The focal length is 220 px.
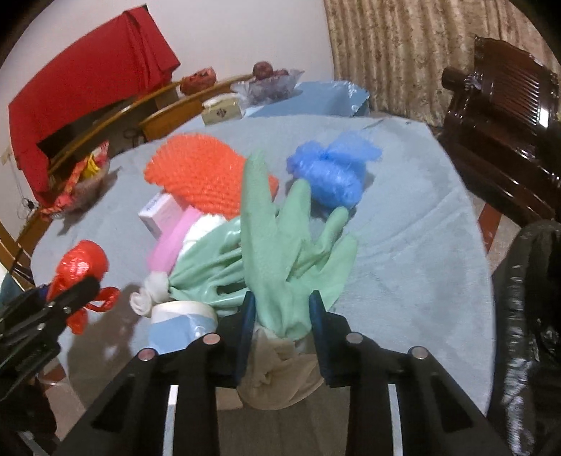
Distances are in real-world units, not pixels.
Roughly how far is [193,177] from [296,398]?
0.210 metres

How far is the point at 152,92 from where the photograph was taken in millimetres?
920

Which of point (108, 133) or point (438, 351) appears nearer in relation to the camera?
point (438, 351)

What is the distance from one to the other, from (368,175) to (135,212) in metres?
0.375

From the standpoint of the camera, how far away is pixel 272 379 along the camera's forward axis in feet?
0.292

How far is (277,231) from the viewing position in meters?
0.143

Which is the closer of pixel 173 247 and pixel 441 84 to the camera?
pixel 173 247

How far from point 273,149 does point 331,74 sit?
92.68 inches

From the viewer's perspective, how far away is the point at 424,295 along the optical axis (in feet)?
0.433

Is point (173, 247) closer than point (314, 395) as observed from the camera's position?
No

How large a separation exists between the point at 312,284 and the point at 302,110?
1.687ft

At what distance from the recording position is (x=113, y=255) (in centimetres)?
26.1

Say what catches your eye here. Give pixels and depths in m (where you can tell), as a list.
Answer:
- black bin bag (533, 319)
- green rubber glove (282, 247): 0.137 m
- beige wad (278, 380): 0.089 m

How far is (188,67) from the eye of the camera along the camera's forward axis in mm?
1219

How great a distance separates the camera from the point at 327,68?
6.268ft

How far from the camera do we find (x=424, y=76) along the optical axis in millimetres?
1247

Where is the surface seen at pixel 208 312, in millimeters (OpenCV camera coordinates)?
(-48, 55, 131)

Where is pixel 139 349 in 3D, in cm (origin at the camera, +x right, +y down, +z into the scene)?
(-13.4, 11.2, 15.3)
